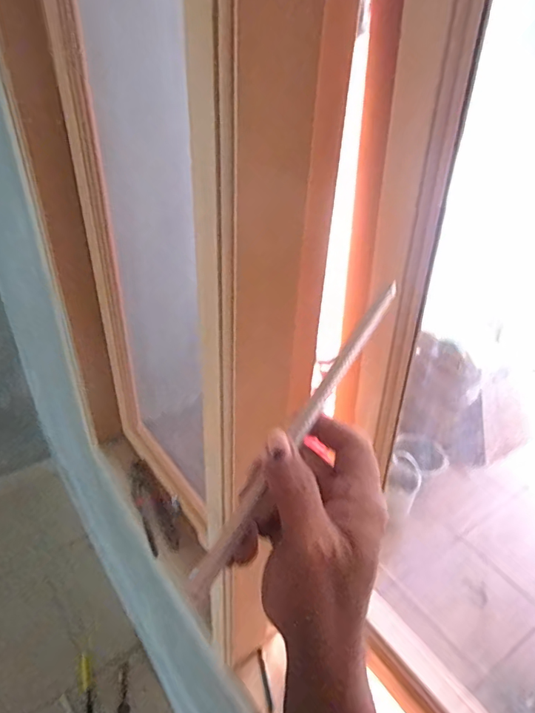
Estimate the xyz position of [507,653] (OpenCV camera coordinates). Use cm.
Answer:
(84.0, 104.0, 162.5)

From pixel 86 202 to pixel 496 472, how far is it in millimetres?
2210

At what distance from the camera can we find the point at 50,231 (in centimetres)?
83.8

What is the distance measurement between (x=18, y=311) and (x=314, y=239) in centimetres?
156.1

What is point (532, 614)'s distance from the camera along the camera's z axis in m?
1.770

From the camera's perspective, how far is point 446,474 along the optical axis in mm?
2245

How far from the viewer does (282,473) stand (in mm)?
272

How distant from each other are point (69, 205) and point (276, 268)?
596 millimetres

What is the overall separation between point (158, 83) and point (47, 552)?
1744 mm

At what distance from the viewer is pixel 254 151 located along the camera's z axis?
332 mm

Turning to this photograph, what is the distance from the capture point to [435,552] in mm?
1917

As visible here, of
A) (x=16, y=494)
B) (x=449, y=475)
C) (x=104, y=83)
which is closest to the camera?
(x=104, y=83)

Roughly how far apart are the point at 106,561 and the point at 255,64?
1.694 m

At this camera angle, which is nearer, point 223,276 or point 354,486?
point 354,486

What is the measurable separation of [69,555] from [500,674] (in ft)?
5.286

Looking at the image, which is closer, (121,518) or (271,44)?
(271,44)

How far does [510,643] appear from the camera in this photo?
163.4 centimetres

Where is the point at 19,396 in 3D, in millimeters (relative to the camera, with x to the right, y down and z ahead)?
(-967, 158, 1845)

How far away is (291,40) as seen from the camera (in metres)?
0.292

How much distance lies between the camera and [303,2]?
27.8cm

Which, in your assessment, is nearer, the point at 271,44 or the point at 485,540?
the point at 271,44

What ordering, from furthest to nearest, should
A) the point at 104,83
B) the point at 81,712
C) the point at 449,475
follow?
the point at 449,475 → the point at 81,712 → the point at 104,83

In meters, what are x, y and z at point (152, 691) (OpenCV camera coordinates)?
(-0.343, 1.000, 1.353)
